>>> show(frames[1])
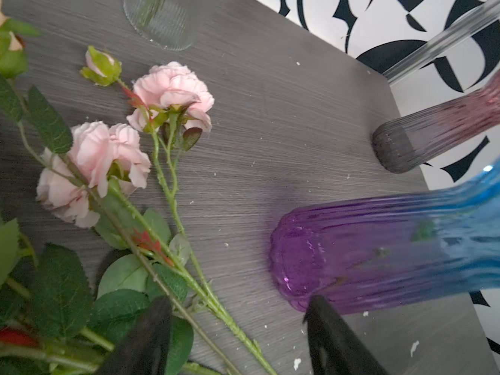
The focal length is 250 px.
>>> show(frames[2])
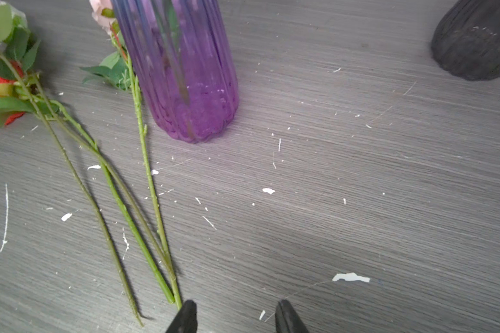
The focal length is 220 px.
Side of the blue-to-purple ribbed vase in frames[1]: right.
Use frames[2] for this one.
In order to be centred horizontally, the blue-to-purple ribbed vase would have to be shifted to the right.
